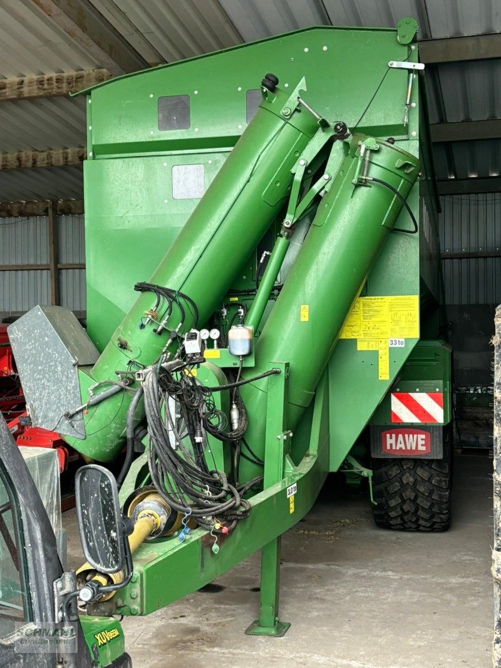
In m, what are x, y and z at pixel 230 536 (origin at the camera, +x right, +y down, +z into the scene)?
(-0.08, 0.78, 2.97)

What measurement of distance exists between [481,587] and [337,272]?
199 centimetres

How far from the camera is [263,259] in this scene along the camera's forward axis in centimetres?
411

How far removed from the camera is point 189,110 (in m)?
4.34

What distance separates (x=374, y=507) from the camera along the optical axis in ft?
17.7

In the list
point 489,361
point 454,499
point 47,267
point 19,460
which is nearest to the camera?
point 19,460

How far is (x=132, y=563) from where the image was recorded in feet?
7.47

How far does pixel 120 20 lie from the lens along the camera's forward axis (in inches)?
260

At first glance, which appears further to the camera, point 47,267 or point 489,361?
point 47,267

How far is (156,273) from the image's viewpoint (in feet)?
12.6

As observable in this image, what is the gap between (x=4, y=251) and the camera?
14.8m

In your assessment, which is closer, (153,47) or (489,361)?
(153,47)

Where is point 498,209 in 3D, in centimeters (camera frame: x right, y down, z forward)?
(389, -195, 1214)

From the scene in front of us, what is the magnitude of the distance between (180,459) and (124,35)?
5.17 m

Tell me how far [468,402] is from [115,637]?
8188 millimetres

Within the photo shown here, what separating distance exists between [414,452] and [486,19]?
3824mm

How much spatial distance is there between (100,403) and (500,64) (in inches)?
225

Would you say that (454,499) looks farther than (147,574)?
Yes

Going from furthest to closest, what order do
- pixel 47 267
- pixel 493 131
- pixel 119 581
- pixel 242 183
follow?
pixel 47 267 > pixel 493 131 > pixel 242 183 > pixel 119 581

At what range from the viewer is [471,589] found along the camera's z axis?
4.27m

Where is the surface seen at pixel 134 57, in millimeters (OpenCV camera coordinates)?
(-1058, -2519, 7055)

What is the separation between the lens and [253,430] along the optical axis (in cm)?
362

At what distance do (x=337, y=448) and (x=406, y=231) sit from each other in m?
1.21
